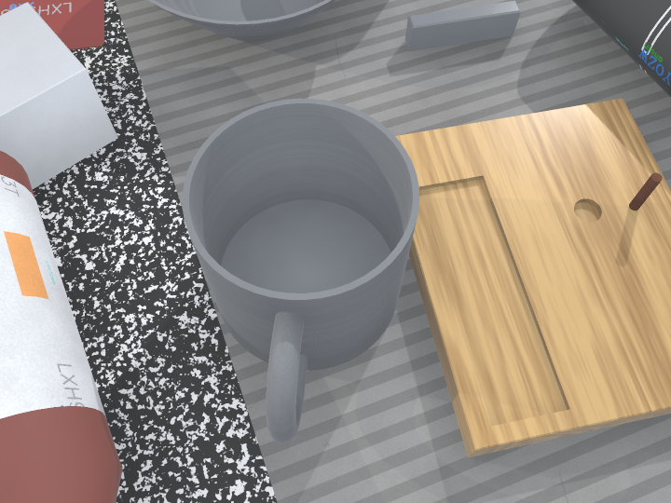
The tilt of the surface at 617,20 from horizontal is 82 degrees.
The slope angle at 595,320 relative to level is 0 degrees.
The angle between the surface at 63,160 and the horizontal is 90 degrees.
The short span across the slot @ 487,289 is 3 cm.
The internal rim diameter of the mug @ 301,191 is 8 cm.
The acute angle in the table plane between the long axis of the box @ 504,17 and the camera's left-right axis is 12 degrees.
